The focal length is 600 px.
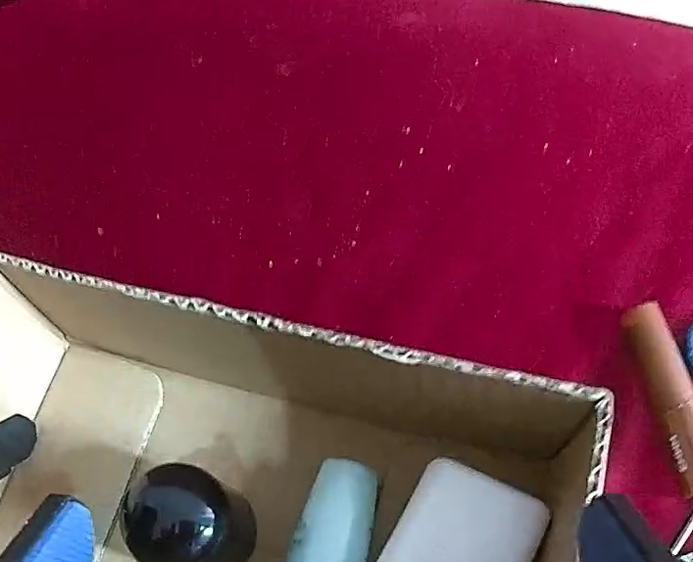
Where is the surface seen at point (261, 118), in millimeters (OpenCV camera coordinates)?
(-42, -82, 291)

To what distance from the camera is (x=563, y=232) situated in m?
0.239

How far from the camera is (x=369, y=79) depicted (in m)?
0.294

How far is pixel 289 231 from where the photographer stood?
255 millimetres

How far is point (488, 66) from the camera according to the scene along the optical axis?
290mm

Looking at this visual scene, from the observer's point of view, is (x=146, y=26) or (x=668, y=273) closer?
(x=668, y=273)

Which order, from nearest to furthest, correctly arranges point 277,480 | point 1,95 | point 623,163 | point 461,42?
point 277,480 → point 623,163 → point 461,42 → point 1,95

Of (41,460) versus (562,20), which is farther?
(562,20)

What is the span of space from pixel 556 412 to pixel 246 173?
180mm

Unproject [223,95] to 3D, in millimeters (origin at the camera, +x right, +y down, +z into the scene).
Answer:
(-65, -99, 303)

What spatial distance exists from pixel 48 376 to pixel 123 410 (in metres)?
0.042

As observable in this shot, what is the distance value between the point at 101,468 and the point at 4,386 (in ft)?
0.167

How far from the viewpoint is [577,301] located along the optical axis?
8.83 inches

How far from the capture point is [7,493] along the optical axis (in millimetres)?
209

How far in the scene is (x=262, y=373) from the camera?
0.644ft

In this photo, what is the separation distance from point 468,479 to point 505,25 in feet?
0.817

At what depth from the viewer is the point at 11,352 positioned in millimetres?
208

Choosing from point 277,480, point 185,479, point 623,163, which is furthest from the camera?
point 623,163

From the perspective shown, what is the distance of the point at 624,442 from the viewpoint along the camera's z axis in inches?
7.73

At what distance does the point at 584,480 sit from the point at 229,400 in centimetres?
13.3

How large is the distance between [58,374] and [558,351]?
0.671 ft

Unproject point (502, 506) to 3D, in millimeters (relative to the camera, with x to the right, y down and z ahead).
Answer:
(47, 67, 164)
